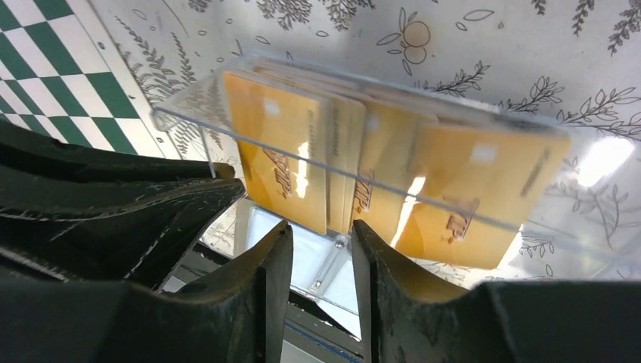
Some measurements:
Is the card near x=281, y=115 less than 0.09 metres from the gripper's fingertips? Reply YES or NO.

YES

